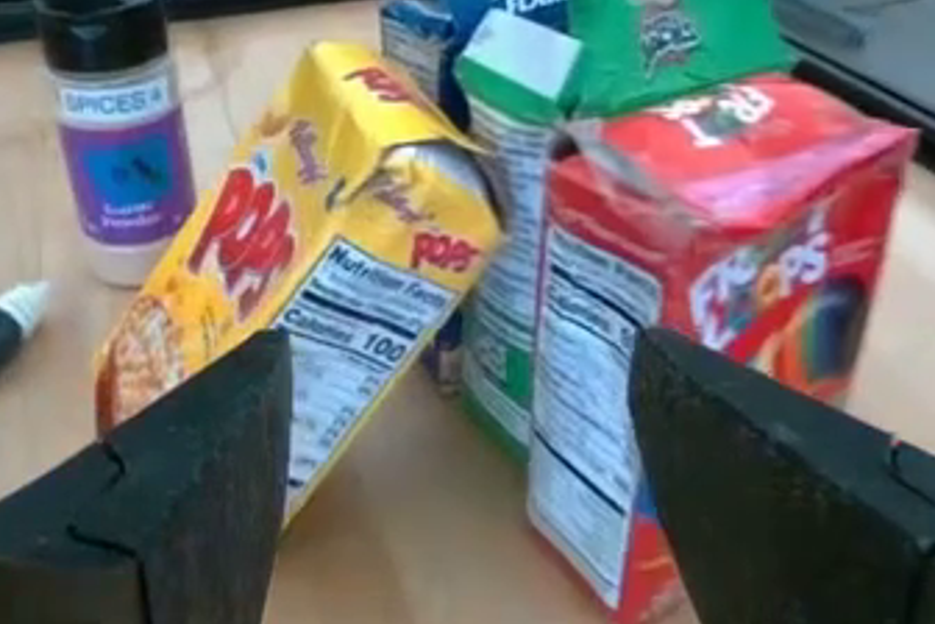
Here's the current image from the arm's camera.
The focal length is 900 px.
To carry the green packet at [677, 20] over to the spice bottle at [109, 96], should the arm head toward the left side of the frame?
yes

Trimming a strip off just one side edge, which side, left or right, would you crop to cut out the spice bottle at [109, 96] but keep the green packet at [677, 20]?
left

